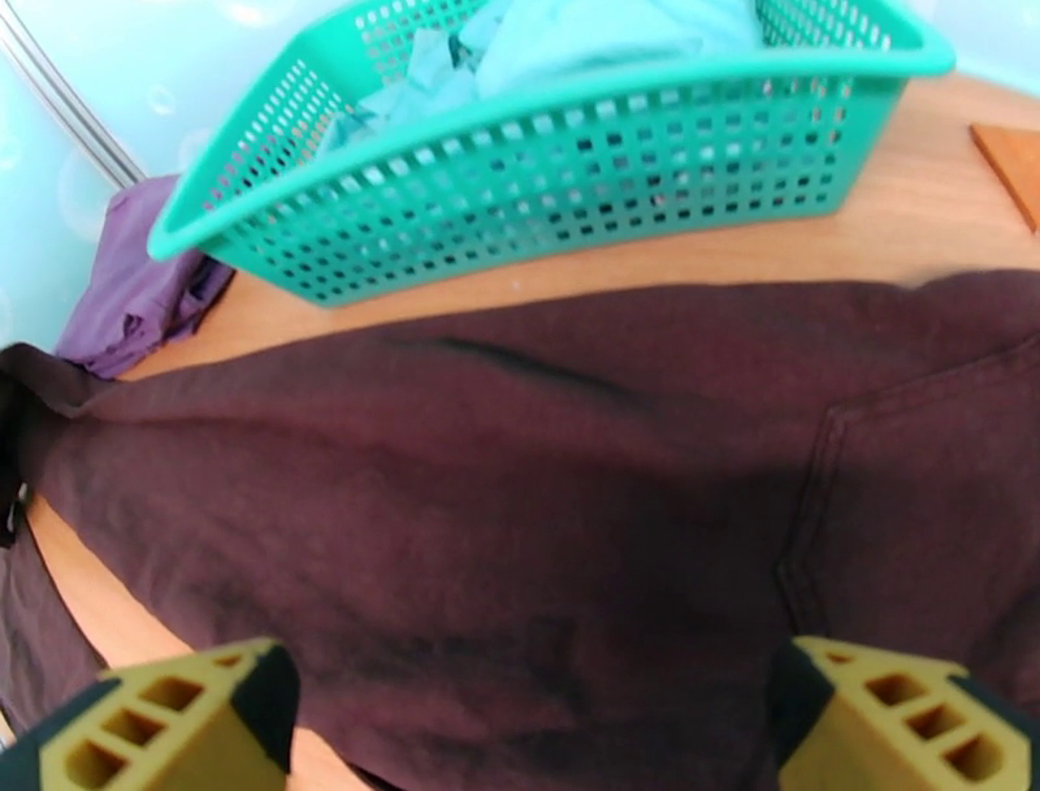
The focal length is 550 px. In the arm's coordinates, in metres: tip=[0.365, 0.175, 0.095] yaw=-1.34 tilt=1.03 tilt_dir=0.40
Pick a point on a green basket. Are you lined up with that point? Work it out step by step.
Green basket: at (611, 155)
Going straight down, the gripper lands at: (611, 685)
Gap right in the picture ≈ 0.025 m
Gap up in the picture ≈ 0.162 m
Picture right, in the arm's axes = (cos(yaw), sin(yaw)) = (cos(-1.34), sin(-1.34)) = (0.229, -0.973)
Picture up, in the arm's axes = (-sin(yaw), cos(yaw)) = (0.973, 0.229)
Move = gap right × picture right + gap up × picture up = 0.025 × (0.229, -0.973) + 0.162 × (0.973, 0.229) = (0.163, 0.013) m
Goal = tip + move = (0.365, 0.175) + (0.163, 0.013) = (0.528, 0.188) m
Distance to move = √(0.163² + 0.013²) = 0.164 m
Lined up (within 0.02 m)? 0.164 ≥ 0.02, so no
